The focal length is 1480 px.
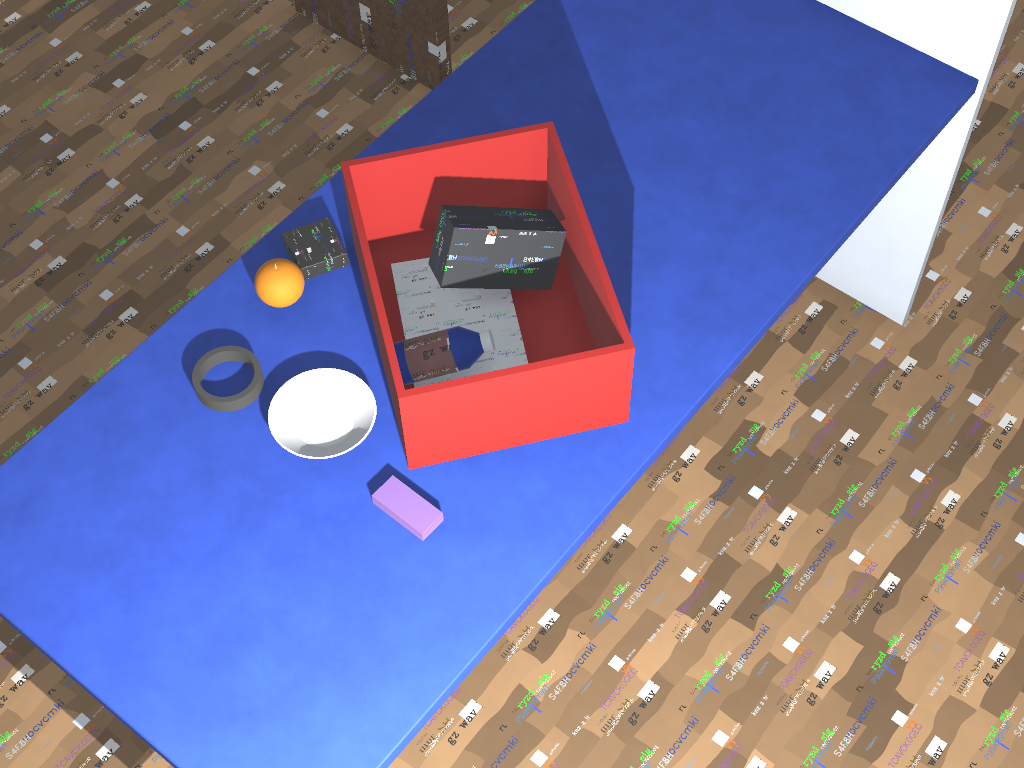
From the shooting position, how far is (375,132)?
3158mm

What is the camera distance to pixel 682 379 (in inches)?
79.18

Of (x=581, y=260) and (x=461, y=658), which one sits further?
(x=581, y=260)

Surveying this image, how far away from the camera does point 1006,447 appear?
105.97 inches

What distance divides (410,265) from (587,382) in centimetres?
37.7

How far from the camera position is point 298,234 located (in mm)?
2131

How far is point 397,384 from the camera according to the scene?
5.935 feet

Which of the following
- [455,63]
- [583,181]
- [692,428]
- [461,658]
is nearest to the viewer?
[461,658]

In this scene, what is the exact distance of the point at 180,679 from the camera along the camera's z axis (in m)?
1.78

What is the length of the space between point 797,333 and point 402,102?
1.01m

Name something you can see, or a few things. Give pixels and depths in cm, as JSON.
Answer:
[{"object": "box", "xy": [496, 247], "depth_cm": 200.1}]

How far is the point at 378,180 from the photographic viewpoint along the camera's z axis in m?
2.05

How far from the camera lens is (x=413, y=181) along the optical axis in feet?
6.78

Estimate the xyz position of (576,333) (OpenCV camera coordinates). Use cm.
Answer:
(9.0, -7.0, 205.4)

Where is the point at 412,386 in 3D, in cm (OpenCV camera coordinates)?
(-13.5, 0.3, 200.9)

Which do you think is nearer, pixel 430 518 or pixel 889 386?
pixel 430 518

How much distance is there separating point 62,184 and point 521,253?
1.45 metres

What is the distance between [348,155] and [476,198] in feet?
3.47
